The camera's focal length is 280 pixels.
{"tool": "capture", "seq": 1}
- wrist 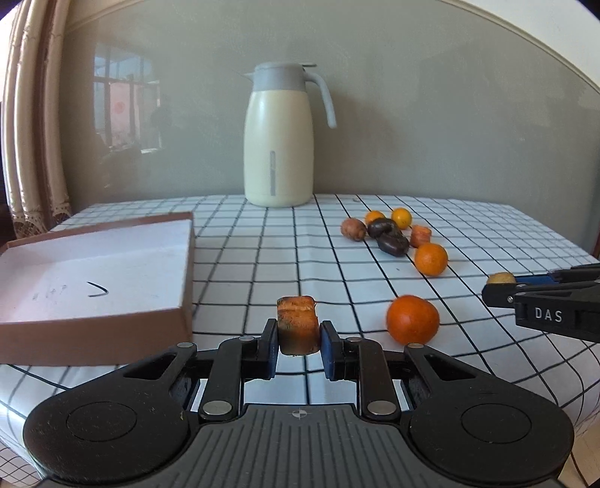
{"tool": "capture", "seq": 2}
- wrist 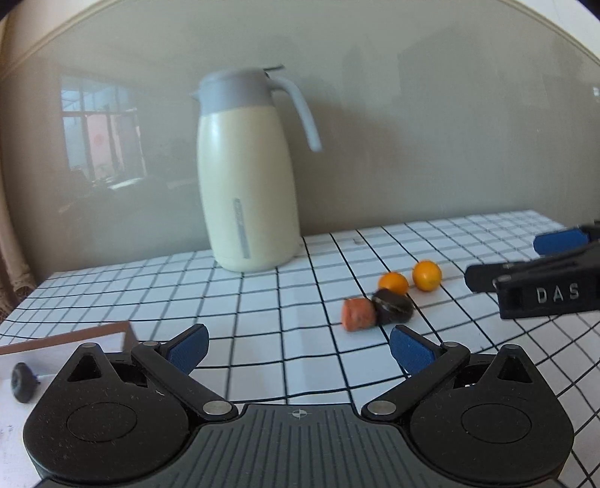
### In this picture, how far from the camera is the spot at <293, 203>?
384 mm

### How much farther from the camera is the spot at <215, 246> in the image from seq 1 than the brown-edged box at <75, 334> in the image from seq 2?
165 mm

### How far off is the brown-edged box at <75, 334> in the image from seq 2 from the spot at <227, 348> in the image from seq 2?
157 mm

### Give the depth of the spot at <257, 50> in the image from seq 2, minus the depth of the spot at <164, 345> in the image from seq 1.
195 mm

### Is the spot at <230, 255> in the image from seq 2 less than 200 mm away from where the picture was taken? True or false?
false

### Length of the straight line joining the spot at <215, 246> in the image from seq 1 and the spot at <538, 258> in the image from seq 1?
513 mm

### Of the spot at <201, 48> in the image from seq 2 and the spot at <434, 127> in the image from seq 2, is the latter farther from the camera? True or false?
true

